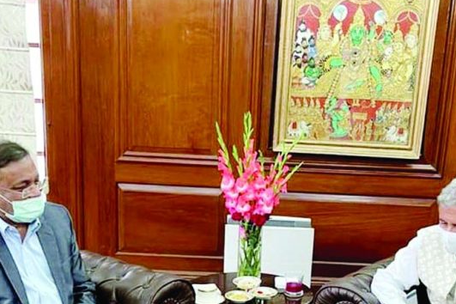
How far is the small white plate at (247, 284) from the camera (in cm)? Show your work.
Opposite edges: (232, 282), (261, 281)
Real size ≈ 11.8 cm
Apparent size = √((261 - 232)² + (282 - 281)²) = 29 px
Focal length ≈ 520 px
Depth = focal length × real size / apparent size = 520 × 11.8 / 29 = 211.6 cm
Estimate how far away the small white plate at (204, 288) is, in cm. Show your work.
Opposite edges: (193, 287), (218, 287)
Real size ≈ 10.3 cm
Apparent size = 218 - 193 = 25 px
Depth = focal length × real size / apparent size = 520 × 10.3 / 25 = 214.2 cm
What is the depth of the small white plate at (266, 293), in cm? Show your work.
Opposite edges: (251, 291), (277, 294)
Real size ≈ 10.7 cm
Apparent size = √((277 - 251)² + (294 - 291)²) = 26 px
Depth = focal length × real size / apparent size = 520 × 10.7 / 26 = 214.0 cm
